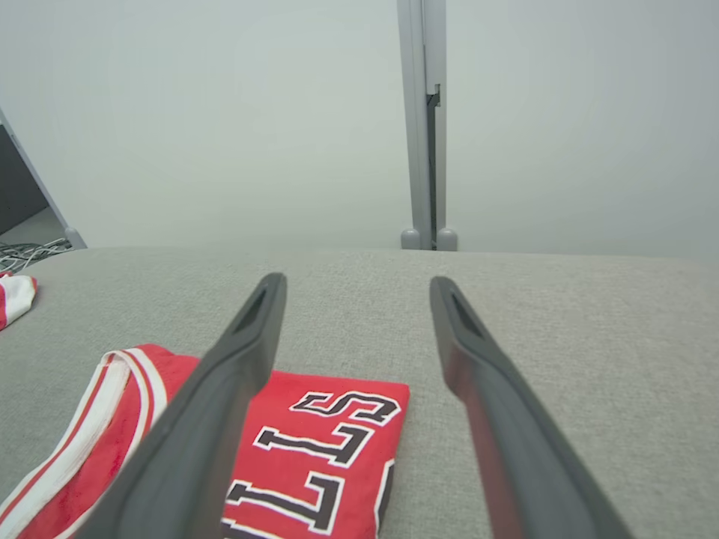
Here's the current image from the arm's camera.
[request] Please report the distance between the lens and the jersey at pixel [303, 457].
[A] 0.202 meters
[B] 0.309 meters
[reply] [A] 0.202 meters
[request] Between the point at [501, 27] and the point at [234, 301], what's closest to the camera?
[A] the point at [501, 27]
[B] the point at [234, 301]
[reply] [B] the point at [234, 301]
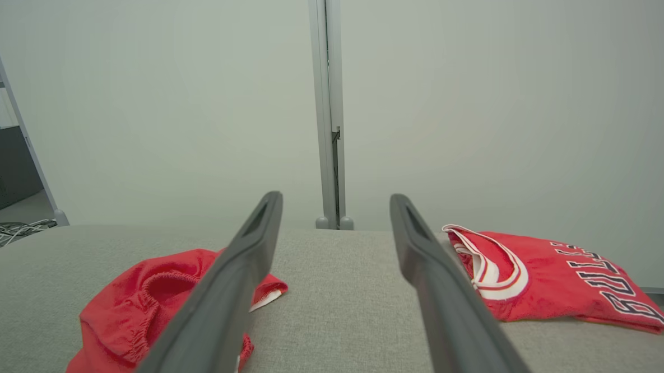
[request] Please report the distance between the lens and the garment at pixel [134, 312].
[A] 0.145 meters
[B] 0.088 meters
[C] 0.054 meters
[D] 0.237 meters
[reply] [D] 0.237 meters
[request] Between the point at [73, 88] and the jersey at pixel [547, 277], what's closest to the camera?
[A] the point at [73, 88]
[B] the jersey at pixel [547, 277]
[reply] [B] the jersey at pixel [547, 277]
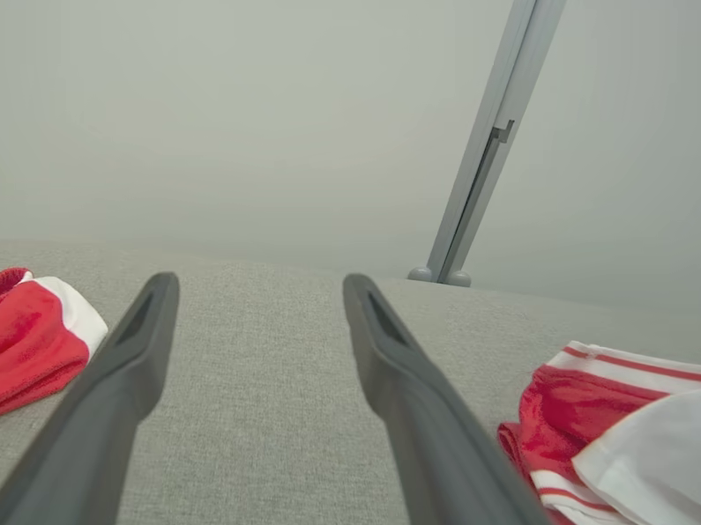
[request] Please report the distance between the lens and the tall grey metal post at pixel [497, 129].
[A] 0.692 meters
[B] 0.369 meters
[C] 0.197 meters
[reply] [A] 0.692 meters
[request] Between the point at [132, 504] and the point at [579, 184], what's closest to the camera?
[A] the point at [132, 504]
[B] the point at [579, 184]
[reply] [A] the point at [132, 504]
